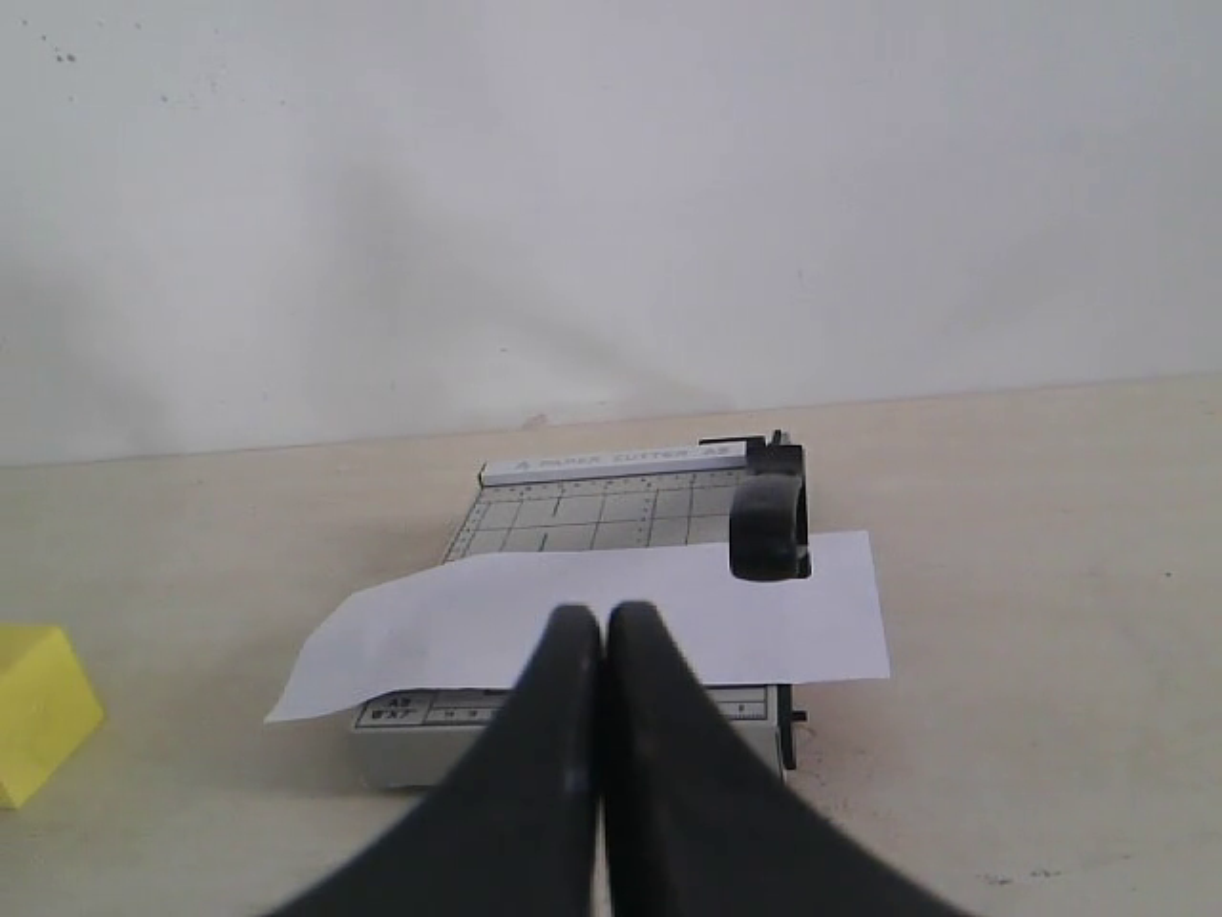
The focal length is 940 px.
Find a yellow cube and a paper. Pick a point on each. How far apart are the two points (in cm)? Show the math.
Yellow cube: at (48, 702), depth ≈ 45.6 cm
Paper: at (455, 625), depth ≈ 44.2 cm
Offset across the image ≈ 20.1 cm
Depth offset = 45.6 - 44.2 = 1.4 cm
Straight-line distance = sqrt(offset across the image^2 + depth offset^2) = sqrt(20.1^2 + 1.4^2) = 20.1 cm
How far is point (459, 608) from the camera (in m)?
0.453
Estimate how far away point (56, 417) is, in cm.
81.8
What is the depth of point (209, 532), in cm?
67.2
